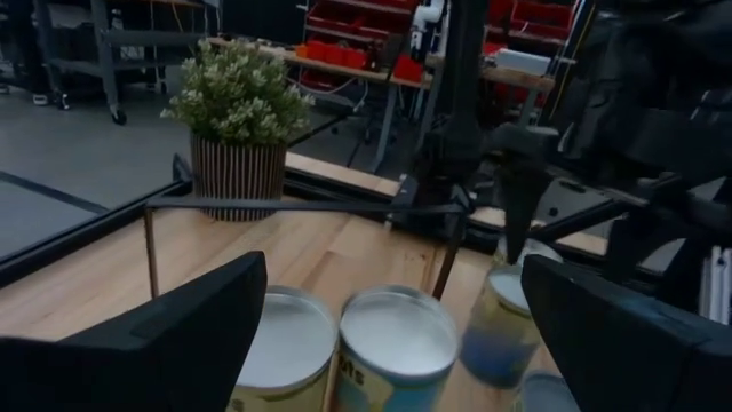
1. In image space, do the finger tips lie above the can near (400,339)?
yes
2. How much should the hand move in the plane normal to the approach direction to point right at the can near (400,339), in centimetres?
right: 0.7 centimetres, then down: 7.9 centimetres
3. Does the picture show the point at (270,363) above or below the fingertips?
below
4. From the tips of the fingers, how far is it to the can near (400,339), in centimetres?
10.5 centimetres
